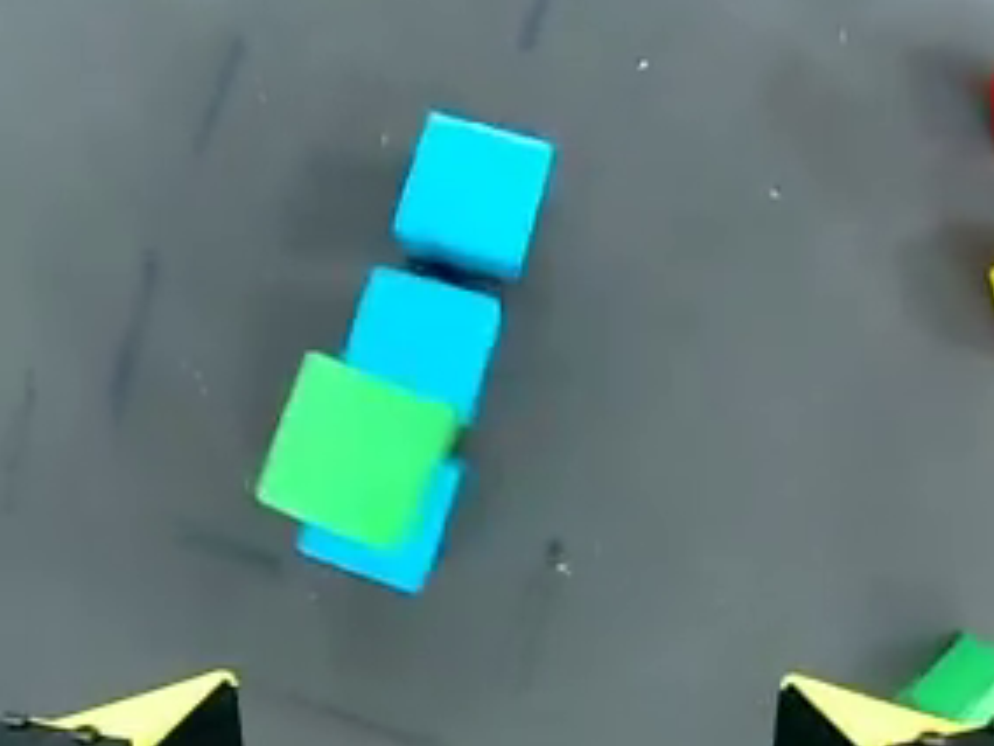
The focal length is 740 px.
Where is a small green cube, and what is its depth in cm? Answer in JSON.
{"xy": [358, 450], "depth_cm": 13.4}
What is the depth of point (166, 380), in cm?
19.1
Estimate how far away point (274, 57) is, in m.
0.190
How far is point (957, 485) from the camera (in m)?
0.194
